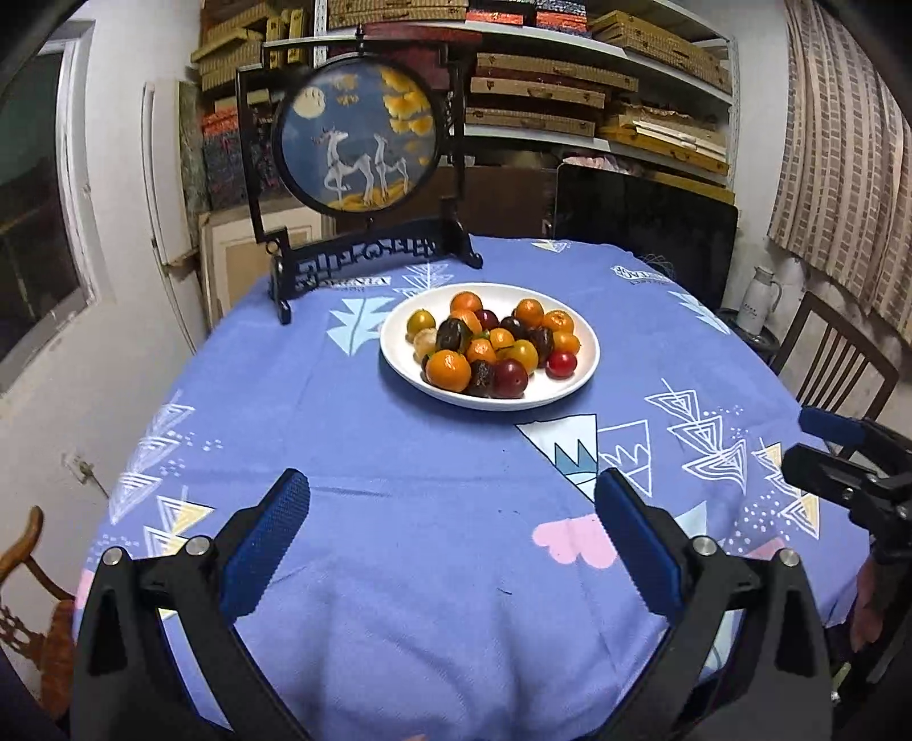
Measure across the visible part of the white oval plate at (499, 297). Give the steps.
Actual size ≈ 25.4 cm
Edges: (379, 337), (600, 356)
Size in pixels = sqrt((600 - 379)^2 + (356 - 337)^2) = 222 px
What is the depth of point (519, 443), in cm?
31.9
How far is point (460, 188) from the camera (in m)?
0.635
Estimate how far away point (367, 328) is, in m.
0.478
